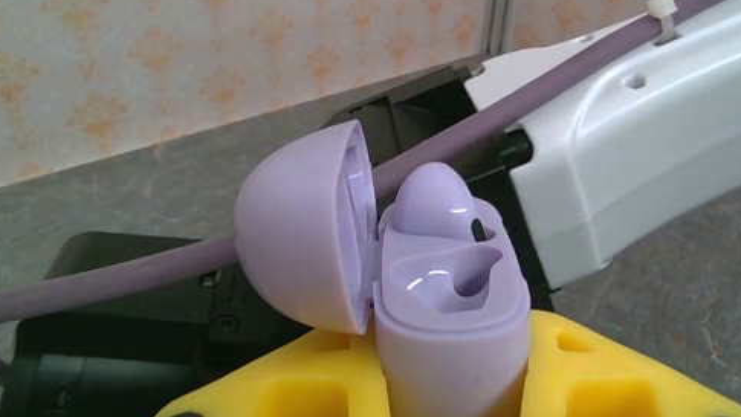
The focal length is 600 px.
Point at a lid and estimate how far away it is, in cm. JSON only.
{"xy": [306, 202], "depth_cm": 7.0}
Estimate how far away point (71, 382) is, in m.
0.165
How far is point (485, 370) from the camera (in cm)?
6.9
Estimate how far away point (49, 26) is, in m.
0.580
